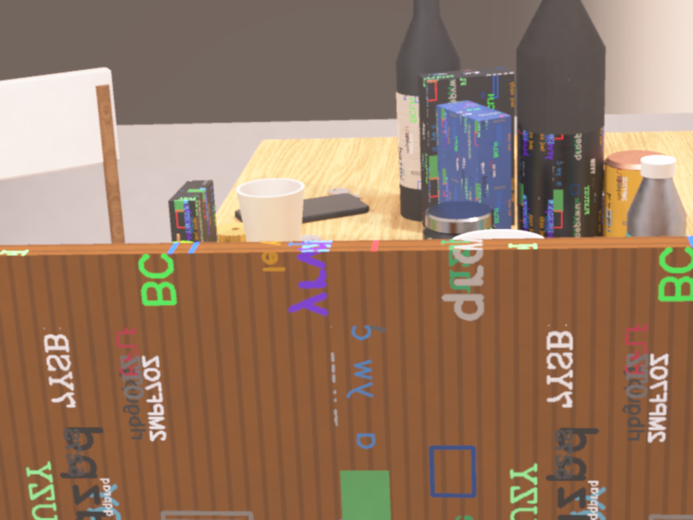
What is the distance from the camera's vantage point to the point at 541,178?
136.7 cm

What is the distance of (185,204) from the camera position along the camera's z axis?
4.689 ft

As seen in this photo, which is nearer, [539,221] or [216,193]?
[539,221]

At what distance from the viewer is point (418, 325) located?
79.9cm

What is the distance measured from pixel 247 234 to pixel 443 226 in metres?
0.278

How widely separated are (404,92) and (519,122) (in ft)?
0.769

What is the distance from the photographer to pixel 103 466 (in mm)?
850

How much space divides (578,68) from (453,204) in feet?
0.593

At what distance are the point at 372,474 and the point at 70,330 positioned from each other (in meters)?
0.202

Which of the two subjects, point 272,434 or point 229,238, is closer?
point 272,434

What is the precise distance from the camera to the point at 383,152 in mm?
1932

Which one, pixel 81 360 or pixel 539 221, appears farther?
pixel 539 221

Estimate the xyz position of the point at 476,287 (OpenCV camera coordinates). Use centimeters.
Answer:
(7.5, 1.6, 78.8)

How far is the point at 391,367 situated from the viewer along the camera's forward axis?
0.810 m

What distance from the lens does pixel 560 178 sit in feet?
4.462

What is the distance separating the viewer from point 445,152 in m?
1.418

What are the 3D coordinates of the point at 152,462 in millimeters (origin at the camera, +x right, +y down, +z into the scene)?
(-120, 125, 845)
